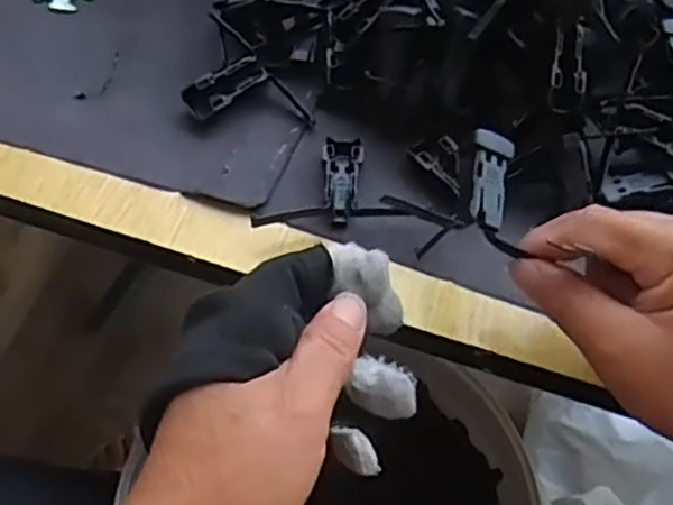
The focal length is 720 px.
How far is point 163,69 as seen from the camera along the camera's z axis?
40.3 centimetres

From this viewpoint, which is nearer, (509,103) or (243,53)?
(509,103)

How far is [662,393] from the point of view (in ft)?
0.829

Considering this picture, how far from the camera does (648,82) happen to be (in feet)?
1.270

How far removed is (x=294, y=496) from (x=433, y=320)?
0.121 meters

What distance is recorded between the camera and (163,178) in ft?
1.202

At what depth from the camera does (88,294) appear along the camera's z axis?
33.11 inches

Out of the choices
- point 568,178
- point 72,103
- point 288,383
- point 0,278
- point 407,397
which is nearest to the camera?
point 288,383

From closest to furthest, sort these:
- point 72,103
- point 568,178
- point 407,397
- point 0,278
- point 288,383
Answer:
point 288,383 → point 407,397 → point 568,178 → point 72,103 → point 0,278

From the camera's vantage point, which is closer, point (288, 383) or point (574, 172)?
point (288, 383)

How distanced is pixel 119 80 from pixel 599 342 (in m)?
0.286

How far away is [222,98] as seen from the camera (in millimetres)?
379

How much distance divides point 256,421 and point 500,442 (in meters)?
0.346

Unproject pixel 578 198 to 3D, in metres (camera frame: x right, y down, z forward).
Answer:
(0.115, -0.026, 0.342)

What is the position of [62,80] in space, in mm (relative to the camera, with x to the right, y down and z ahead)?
(-152, -96, 400)

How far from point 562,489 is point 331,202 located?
0.454 m

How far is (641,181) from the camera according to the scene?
358 millimetres

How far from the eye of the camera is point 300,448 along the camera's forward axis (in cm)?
23.7

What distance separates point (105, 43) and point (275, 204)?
154 millimetres

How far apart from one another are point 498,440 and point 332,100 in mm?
292

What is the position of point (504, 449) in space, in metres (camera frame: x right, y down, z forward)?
(0.124, 0.145, 0.534)

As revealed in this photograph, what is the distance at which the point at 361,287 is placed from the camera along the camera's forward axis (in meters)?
0.291

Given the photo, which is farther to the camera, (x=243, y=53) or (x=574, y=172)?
(x=243, y=53)
